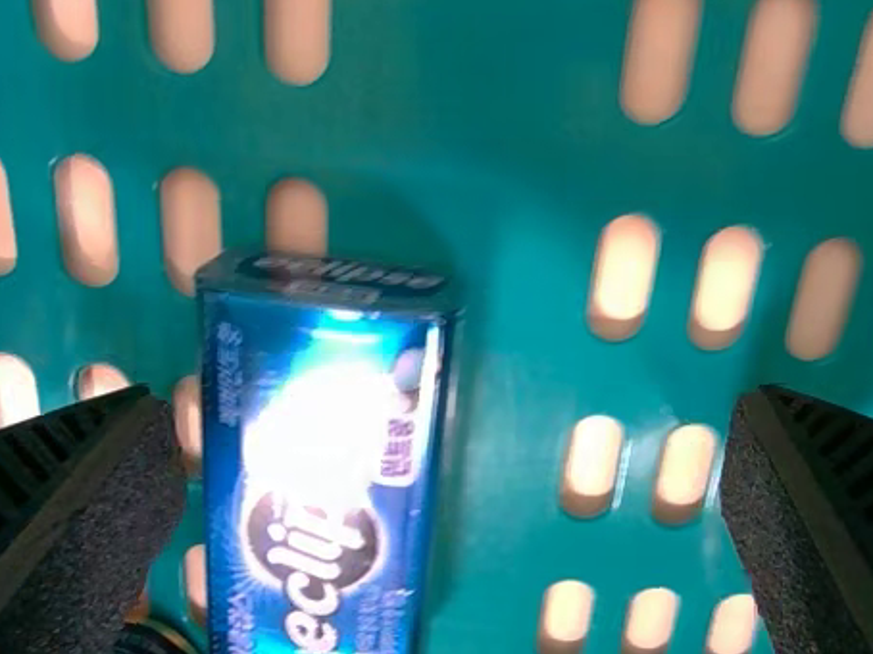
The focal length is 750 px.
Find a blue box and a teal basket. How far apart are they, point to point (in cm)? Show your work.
Blue box: pixel (324, 349), depth ≈ 10.8 cm
Teal basket: pixel (502, 74), depth ≈ 11.9 cm
Gap across the image ≈ 5.1 cm
Depth gap = 11.9 - 10.8 = 1.1 cm
Straight-line distance = √(gap across the image² + depth gap²) = √(5.1² + 1.1²) = 5.2 cm
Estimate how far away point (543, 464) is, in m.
0.144
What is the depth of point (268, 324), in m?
0.108
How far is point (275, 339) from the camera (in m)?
0.108
